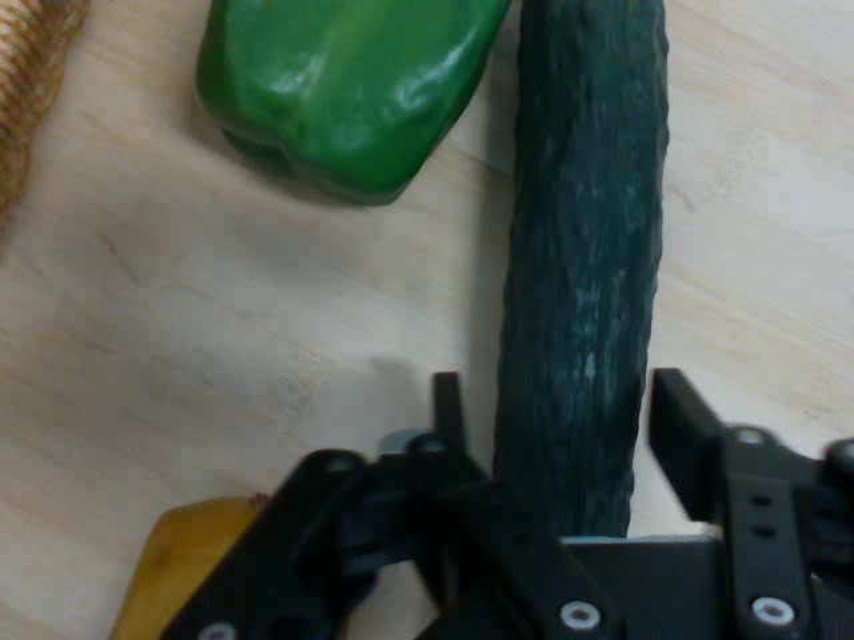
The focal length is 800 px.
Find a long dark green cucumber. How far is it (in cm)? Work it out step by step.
Pixel: (579, 268)
Edge pixels: (510, 261), (657, 270)
Size in pixels = sqrt((657 - 510)**2 + (270 - 261)**2) = 147 px
True size ~ 3.7 cm
Distance from the camera = focal length * true size / size in pixels = 800 * 3.7 / 147 = 20.1 cm
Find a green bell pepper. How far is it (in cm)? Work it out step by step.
Pixel: (340, 80)
Edge pixels: (203, 102), (469, 102)
Size in pixels = 469 - 203 = 266 px
True size ~ 6.4 cm
Distance from the camera = focal length * true size / size in pixels = 800 * 6.4 / 266 = 19.2 cm
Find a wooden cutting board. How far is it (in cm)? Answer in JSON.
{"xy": [200, 332], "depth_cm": 22.6}
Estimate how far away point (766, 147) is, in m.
0.244
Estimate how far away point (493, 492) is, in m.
0.120
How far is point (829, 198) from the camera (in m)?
0.244
